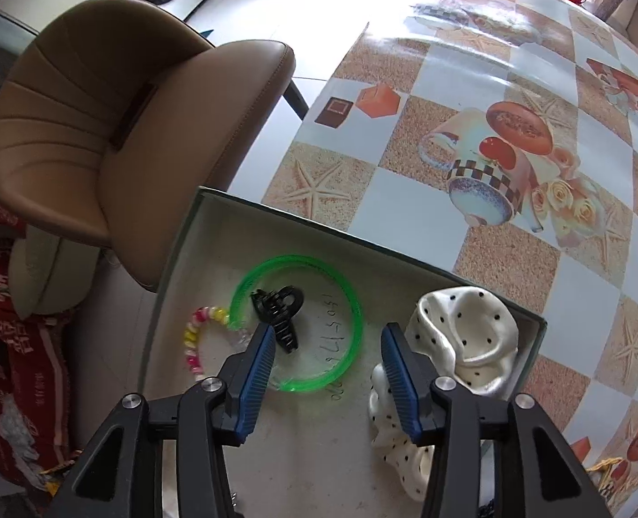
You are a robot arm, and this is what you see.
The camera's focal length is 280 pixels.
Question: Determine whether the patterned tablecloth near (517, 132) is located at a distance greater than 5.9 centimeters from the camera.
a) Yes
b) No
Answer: a

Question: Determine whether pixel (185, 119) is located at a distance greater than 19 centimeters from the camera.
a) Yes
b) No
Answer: a

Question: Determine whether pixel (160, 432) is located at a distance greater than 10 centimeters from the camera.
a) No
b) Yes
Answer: a

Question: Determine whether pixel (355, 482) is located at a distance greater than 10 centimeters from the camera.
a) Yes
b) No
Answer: a

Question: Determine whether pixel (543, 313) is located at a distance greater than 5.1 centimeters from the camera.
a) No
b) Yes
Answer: b

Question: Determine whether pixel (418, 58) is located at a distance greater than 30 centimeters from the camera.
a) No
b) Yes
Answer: a

